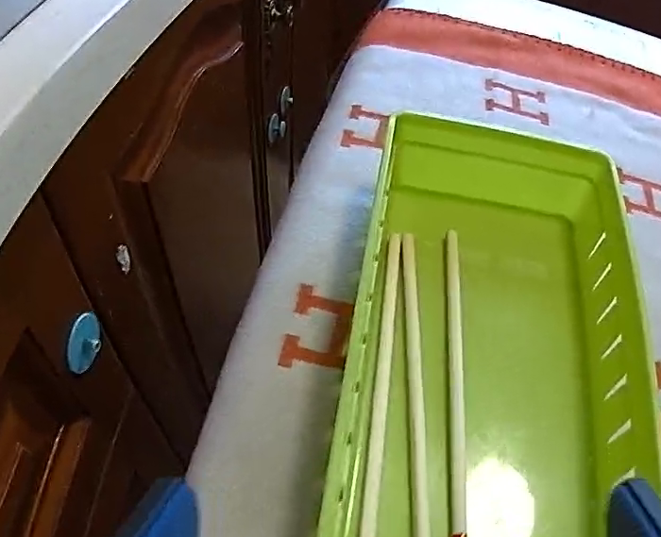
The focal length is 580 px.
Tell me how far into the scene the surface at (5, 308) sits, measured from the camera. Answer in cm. It's about 24.9 cm away.
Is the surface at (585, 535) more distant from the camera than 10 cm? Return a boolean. true
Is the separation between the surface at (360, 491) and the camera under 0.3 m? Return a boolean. true
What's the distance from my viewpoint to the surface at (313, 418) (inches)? About 9.1 in.
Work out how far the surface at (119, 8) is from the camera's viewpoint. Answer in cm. Roughly 26.2 cm from the viewpoint.
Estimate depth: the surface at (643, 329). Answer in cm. Depth: 20.8 cm.
